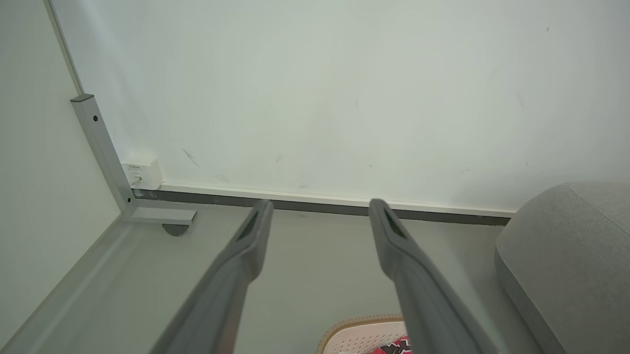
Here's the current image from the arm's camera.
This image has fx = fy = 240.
Measured from the camera, the farther of the point at 232,295 and the point at 327,129 is the point at 327,129.
The point at 110,140 appears at a camera distance of 54.7 cm.
From the point at 232,295 to the point at 327,129 it is 63.3 cm.
Along the camera's viewing axis, the point at 302,327 is 52.3 cm out.
As the crow flies, the point at 299,341 to the point at 83,246 is 52.2 cm.
As the crow flies, the point at 302,327 to the point at 110,140 is 61.8 cm.
